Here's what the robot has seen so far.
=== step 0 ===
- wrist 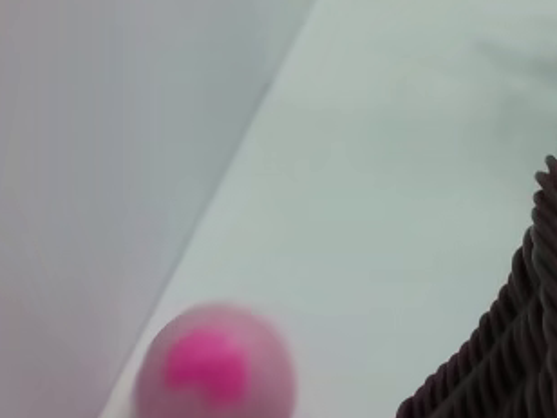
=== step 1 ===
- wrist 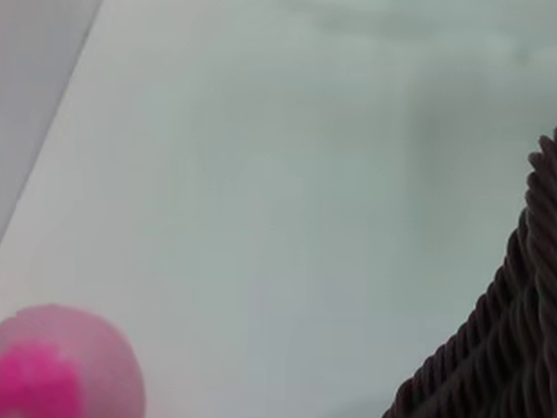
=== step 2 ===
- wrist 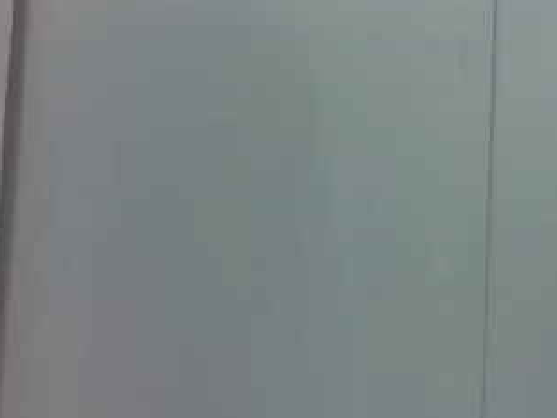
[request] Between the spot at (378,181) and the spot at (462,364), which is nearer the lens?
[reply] Looks like the spot at (378,181).
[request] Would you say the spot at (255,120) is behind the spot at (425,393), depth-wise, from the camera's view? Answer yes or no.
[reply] No.
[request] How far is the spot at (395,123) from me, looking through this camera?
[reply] I'd say 19.3 inches.
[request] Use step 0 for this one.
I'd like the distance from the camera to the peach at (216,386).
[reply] It's 16.5 inches away.
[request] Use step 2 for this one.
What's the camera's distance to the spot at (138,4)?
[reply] The depth is 13.0 inches.
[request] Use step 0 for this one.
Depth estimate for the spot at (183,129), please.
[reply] Roughly 21.0 inches.
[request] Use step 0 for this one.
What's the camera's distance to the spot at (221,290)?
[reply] Its depth is about 21.4 inches.
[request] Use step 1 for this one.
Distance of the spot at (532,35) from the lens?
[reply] It's about 23.6 inches away.
